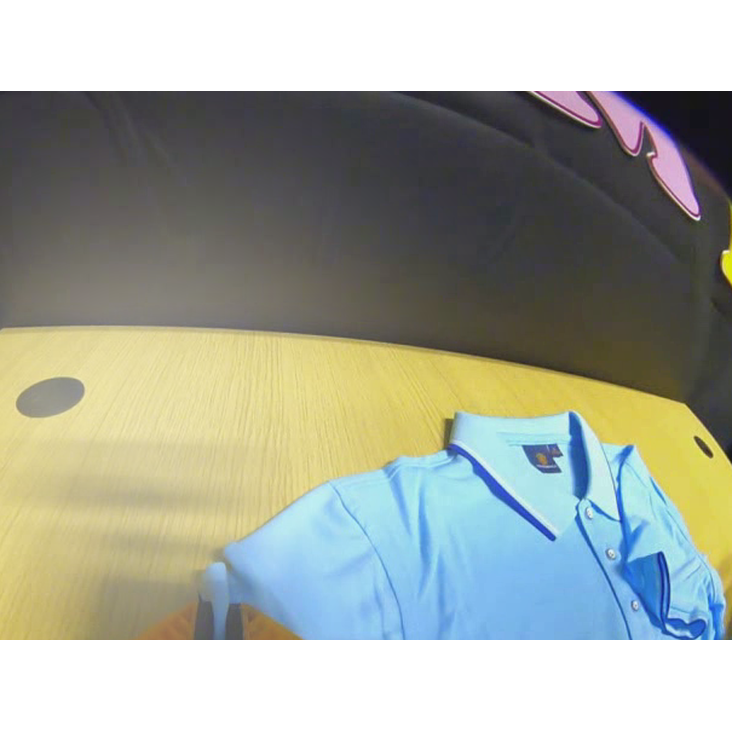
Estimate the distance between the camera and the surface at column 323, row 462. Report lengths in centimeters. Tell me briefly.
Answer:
22.5cm from the camera.
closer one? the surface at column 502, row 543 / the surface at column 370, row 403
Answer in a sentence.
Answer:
The surface at column 502, row 543 sits closer.
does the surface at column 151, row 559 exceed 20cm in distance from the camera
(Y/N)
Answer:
N
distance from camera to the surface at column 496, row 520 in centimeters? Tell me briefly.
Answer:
About 21.5cm.
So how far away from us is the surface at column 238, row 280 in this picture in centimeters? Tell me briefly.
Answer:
Around 29.9cm.
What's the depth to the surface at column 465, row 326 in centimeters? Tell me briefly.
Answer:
38.0cm.
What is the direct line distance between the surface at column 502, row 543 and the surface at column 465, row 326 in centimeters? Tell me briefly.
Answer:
roughly 23.9cm
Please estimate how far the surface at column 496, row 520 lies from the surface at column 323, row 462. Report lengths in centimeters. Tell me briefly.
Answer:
Roughly 11.8cm in a straight line.
